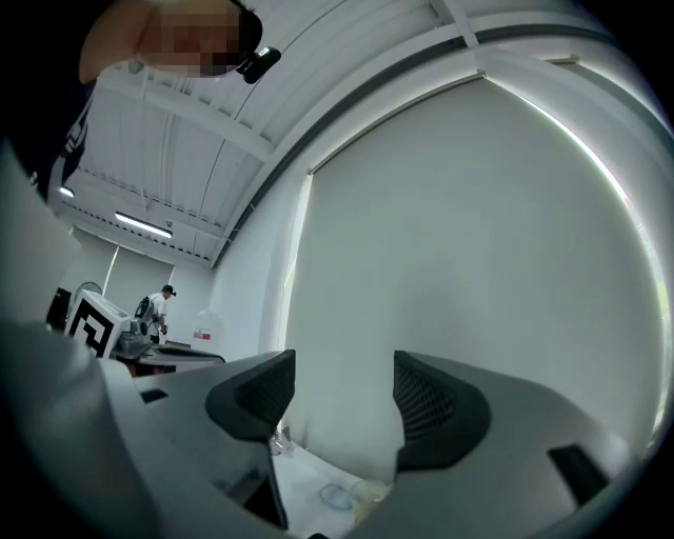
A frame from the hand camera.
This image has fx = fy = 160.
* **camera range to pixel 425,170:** 57.1 cm
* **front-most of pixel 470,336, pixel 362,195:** pixel 470,336
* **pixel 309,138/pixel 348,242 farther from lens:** pixel 309,138
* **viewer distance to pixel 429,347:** 39.7 cm
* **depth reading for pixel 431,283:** 45.3 cm
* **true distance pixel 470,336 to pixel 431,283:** 19.0 cm
